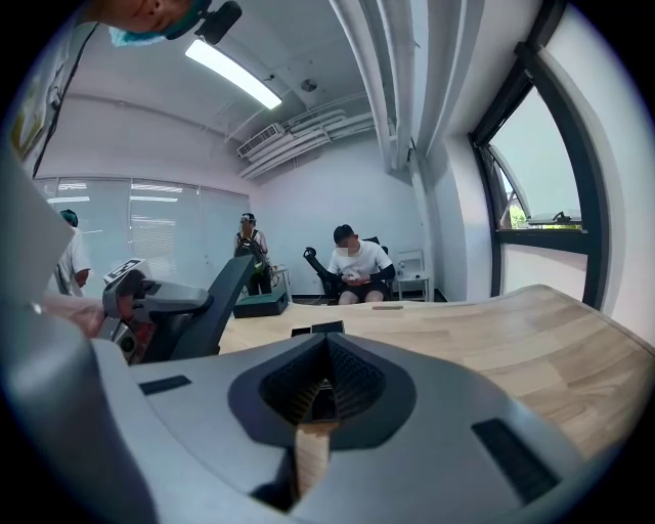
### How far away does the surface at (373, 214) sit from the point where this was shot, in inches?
90.6

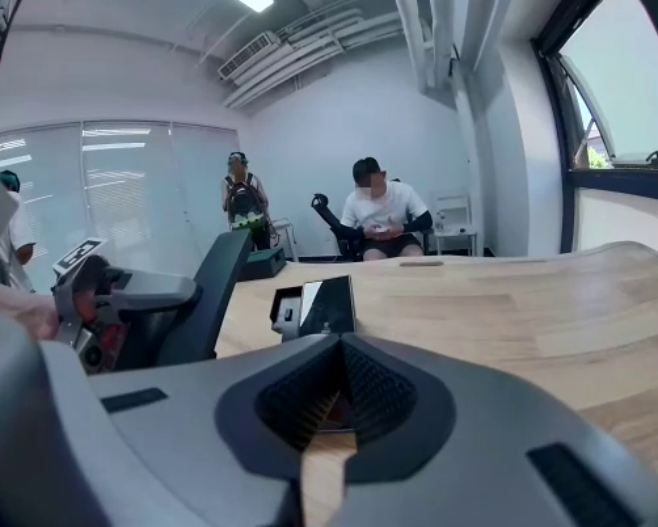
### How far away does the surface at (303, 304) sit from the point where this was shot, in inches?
10.3

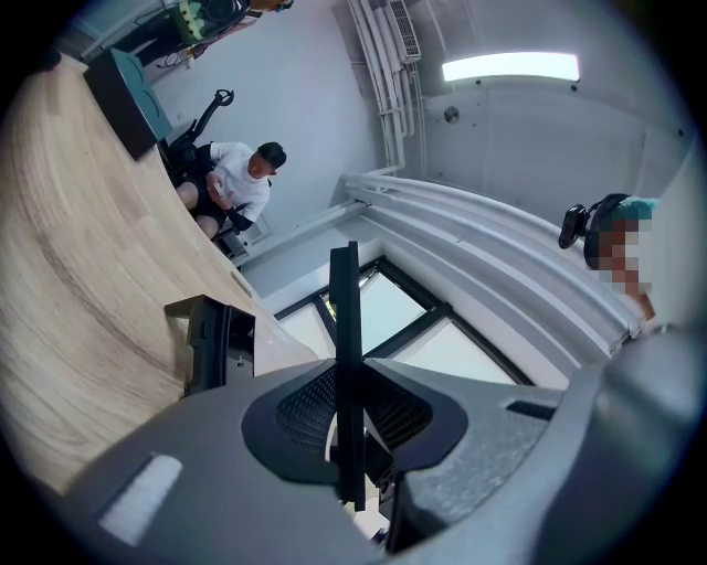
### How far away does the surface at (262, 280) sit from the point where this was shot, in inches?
66.7

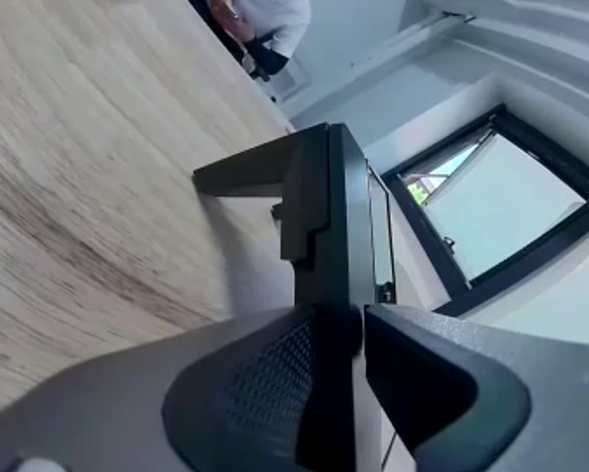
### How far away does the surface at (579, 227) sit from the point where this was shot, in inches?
27.5

